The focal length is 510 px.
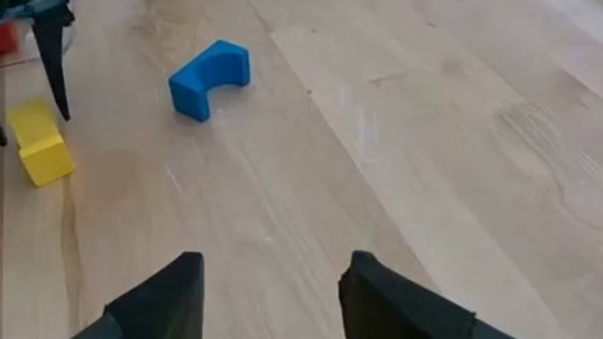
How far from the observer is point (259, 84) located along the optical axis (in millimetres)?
405

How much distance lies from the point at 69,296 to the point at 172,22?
0.950 ft

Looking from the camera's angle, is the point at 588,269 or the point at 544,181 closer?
the point at 588,269

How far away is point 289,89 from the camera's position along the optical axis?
0.400 m

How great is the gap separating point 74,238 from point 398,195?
20.5 centimetres

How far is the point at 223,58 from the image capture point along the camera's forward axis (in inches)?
15.15

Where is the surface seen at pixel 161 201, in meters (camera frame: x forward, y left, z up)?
(0.322, 0.092, -0.021)

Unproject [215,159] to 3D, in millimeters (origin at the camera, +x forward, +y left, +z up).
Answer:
(348, 60, 7)

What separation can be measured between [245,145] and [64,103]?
135 millimetres

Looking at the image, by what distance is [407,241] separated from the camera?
0.303m

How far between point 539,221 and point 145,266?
232 millimetres

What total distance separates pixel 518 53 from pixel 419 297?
391 millimetres

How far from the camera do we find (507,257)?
0.973 ft

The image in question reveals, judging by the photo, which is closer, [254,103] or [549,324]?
[549,324]

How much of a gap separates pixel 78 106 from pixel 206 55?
11.3cm

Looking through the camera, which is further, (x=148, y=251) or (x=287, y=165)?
(x=287, y=165)

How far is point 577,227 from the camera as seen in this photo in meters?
0.312

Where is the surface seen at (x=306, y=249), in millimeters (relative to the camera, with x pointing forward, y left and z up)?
(298, -2, -47)

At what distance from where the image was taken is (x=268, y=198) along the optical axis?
1.066ft

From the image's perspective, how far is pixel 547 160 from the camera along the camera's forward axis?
1.139ft

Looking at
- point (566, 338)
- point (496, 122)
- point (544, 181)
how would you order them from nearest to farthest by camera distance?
point (566, 338)
point (544, 181)
point (496, 122)

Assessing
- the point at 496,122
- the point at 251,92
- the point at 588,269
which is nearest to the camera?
the point at 588,269

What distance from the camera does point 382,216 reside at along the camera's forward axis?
0.315 m
